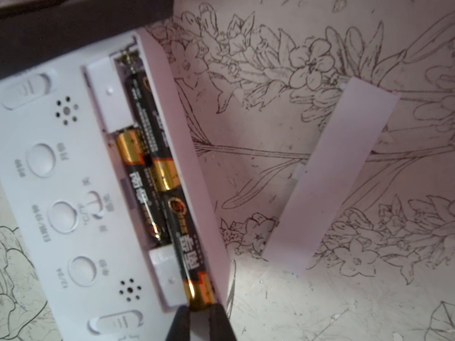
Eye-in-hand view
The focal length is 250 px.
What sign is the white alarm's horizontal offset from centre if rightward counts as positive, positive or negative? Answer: negative
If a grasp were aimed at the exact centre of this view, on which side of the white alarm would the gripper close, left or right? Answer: right
